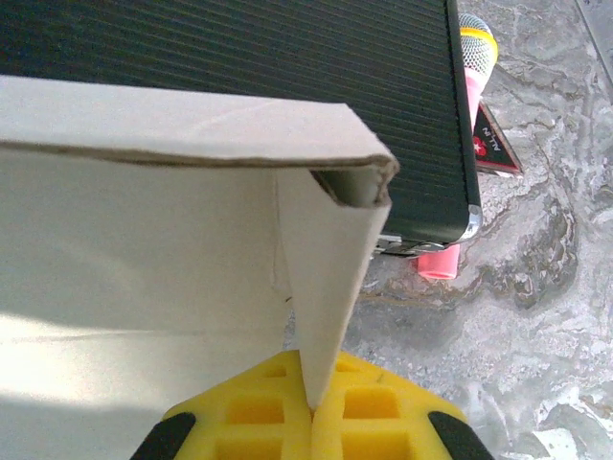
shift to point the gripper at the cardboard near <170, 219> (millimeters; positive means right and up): (-45, 24)
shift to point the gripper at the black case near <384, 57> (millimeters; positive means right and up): (36, 71)
